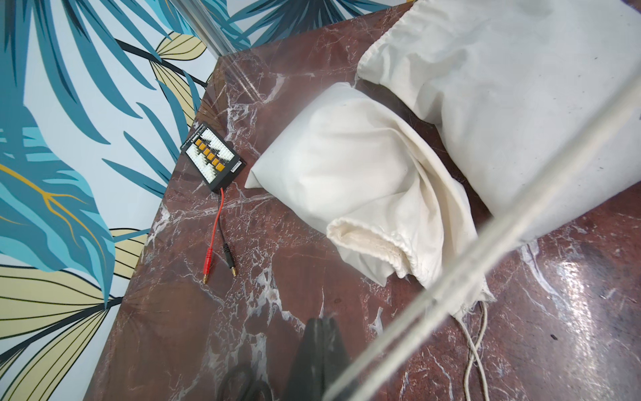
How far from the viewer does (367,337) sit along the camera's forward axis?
0.228 meters

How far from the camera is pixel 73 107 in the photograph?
329mm

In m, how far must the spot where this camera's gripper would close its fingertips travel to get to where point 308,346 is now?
0.020

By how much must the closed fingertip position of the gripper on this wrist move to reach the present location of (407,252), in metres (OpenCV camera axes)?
(0.063, -0.015, 0.066)

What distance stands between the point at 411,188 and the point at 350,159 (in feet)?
0.218

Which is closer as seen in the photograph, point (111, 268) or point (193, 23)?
point (111, 268)

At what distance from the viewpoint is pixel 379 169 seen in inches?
9.54

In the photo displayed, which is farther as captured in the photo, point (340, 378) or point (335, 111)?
point (335, 111)

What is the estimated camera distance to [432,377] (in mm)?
200

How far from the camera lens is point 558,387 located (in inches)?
6.77

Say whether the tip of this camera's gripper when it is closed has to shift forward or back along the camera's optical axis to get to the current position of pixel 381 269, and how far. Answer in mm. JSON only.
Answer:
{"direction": "forward", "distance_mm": 101}

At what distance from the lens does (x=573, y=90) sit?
0.163 m

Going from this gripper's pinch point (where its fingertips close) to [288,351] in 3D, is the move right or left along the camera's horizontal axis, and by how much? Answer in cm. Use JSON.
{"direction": "left", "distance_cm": 3.5}

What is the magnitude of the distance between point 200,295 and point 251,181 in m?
0.171

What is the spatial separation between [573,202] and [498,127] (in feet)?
0.242

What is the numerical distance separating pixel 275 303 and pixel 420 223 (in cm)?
19.0

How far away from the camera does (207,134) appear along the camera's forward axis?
0.411 metres

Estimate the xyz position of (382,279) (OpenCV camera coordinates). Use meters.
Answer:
(0.056, 0.067, 0.201)

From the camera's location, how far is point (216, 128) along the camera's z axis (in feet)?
1.445

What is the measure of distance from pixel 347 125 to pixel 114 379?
45.2 cm

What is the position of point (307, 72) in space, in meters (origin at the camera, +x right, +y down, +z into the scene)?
(-0.023, -0.215, 0.406)

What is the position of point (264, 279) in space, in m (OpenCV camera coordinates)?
(-0.071, 0.096, 0.290)

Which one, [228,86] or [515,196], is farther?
[228,86]

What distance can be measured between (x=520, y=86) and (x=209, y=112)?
49.4 centimetres

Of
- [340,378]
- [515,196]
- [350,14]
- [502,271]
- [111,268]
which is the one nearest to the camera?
[340,378]

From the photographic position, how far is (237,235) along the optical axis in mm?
329

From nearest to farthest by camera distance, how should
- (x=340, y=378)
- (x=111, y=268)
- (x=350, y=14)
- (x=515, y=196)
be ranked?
(x=340, y=378), (x=515, y=196), (x=111, y=268), (x=350, y=14)
